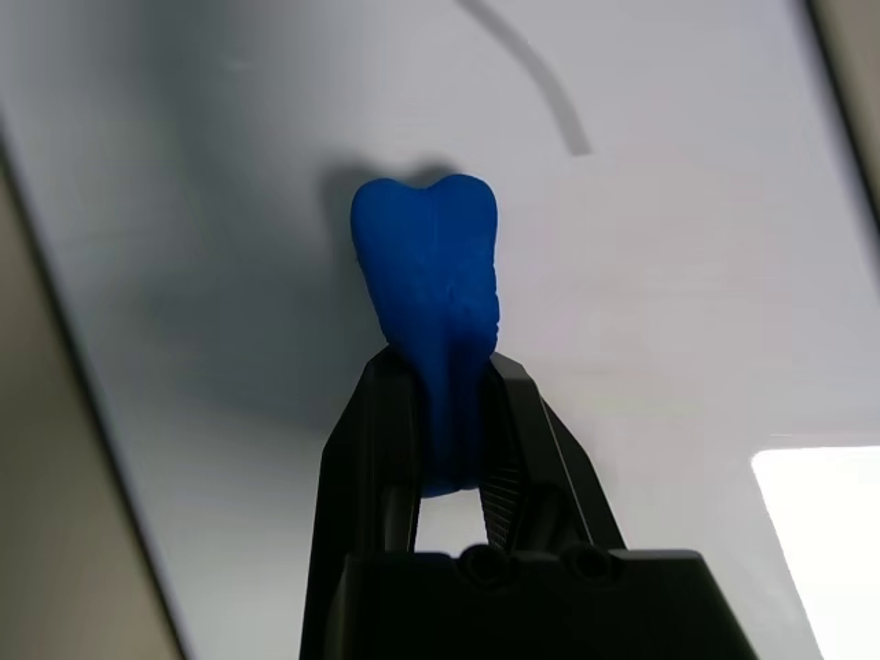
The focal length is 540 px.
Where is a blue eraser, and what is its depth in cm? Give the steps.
Location: (422, 239)
Opposite edges: (422, 189), (439, 494)
Span in pixels = √((439 - 422)² + (494 - 189)²) = 305 px
Actual span ≈ 6.7 cm
Depth = focal length × actual span / span in pixels = 540 × 6.7 / 305 = 11.9 cm
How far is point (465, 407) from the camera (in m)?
0.121
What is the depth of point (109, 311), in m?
0.155
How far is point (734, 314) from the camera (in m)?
0.160
